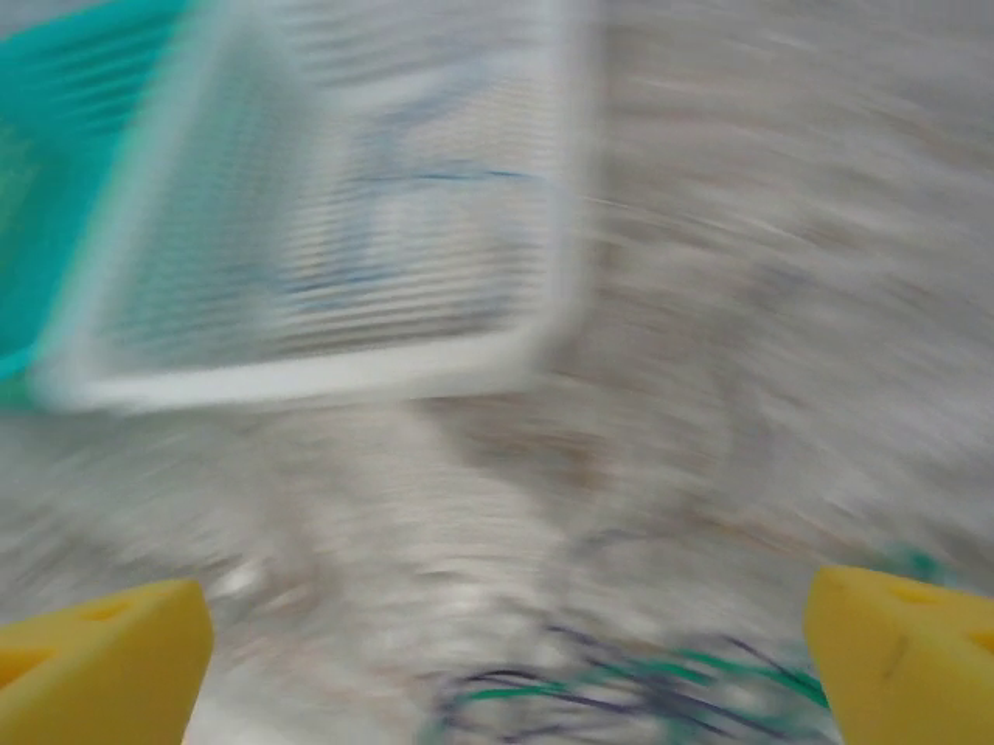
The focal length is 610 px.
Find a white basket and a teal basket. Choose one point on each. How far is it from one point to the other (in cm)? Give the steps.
White basket: at (336, 218), depth ≈ 43.2 cm
Teal basket: at (78, 70), depth ≈ 52.5 cm
Gap in the image plane ≈ 29.5 cm
Depth gap = 52.5 − 43.2 = 9.3 cm
Total distance = √(gap in the image plane² + depth gap²) = √(29.5² + 9.3²) = 30.9 cm
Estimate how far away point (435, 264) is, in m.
0.383
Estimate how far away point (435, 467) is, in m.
0.326
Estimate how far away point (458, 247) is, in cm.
38.4
